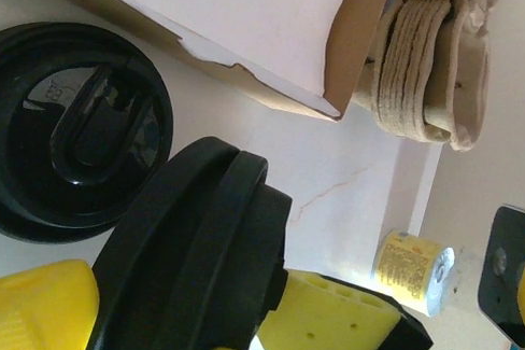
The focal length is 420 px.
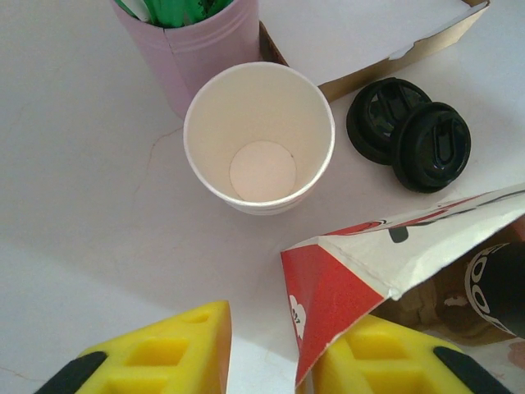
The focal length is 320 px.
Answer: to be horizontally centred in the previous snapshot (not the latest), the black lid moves right.
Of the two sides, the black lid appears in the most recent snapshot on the right.
